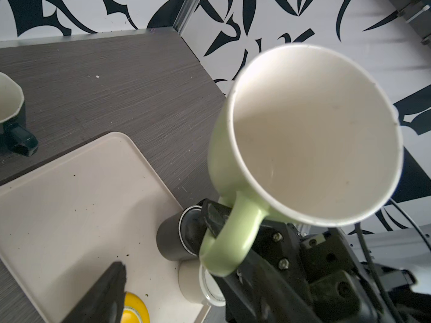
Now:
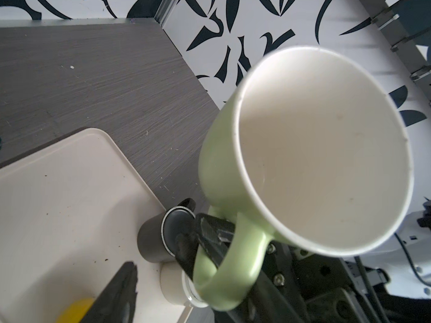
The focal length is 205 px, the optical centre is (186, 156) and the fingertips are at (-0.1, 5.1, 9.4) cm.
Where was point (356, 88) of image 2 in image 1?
[347, 80]
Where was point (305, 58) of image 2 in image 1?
[296, 54]
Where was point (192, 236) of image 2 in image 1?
[201, 221]
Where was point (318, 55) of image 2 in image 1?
[308, 51]
